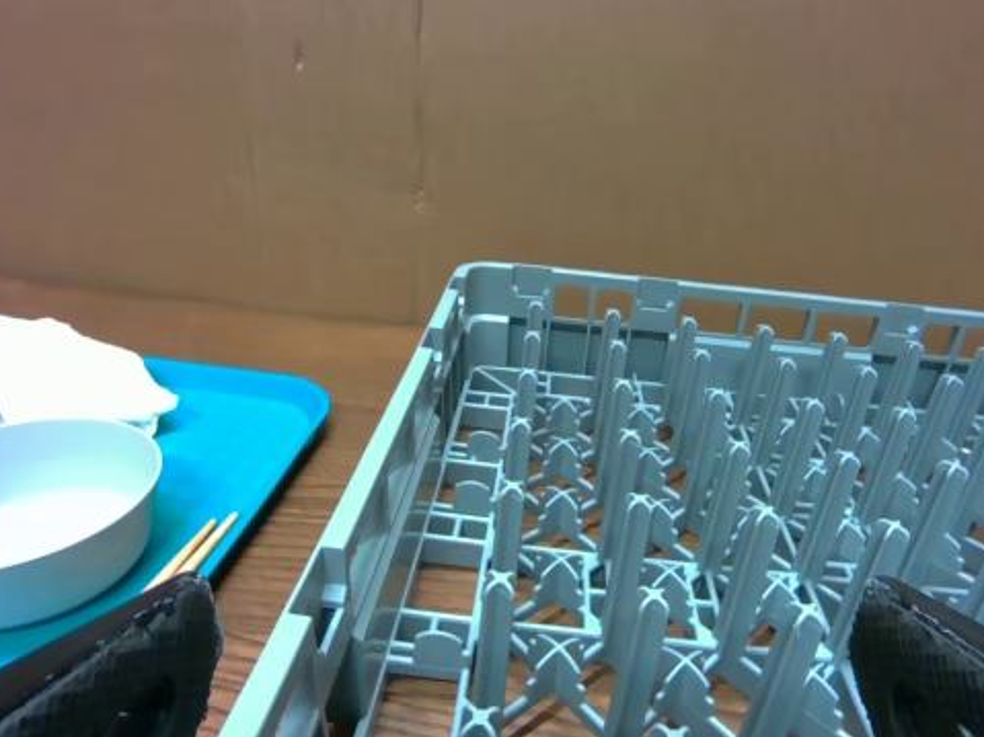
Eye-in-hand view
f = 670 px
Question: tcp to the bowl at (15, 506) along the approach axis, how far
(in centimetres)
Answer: 20.9 centimetres

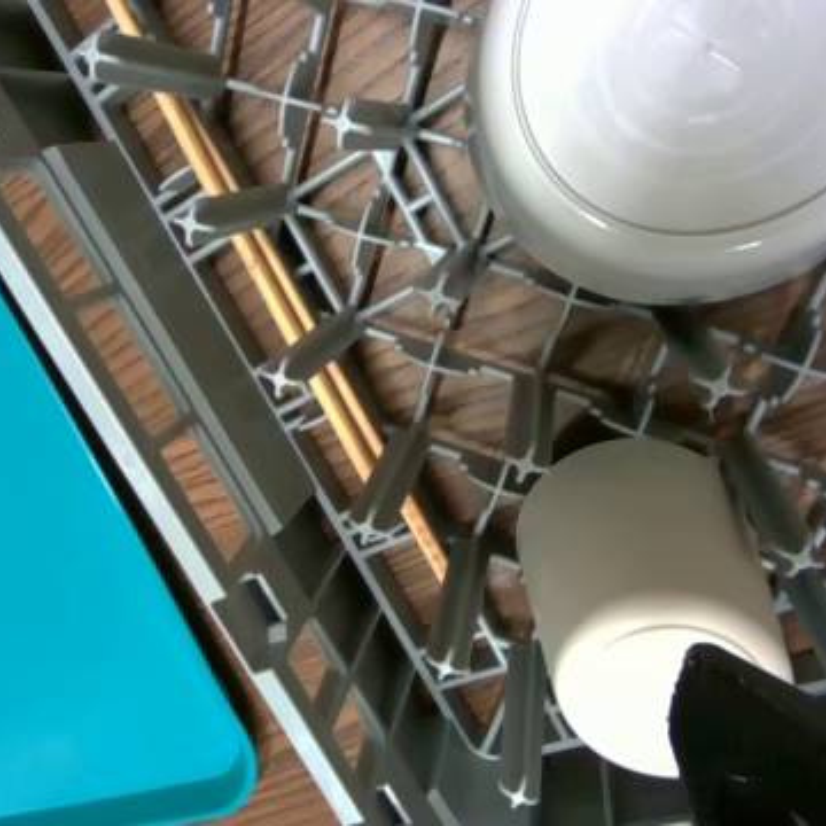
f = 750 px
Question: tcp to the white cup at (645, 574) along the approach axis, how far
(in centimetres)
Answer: 8.2 centimetres

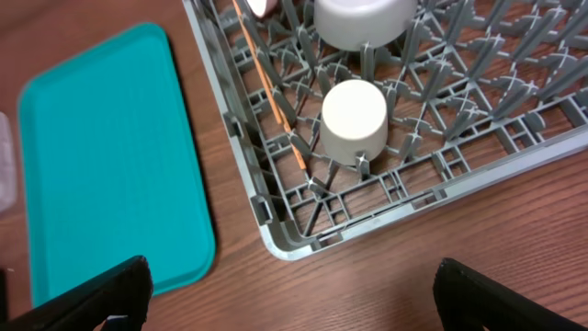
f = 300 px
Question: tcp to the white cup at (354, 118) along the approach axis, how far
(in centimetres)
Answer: 18.4 centimetres

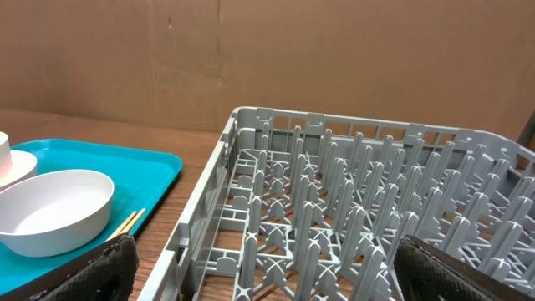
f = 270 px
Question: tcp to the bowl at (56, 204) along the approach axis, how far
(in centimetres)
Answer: 21.2 centimetres

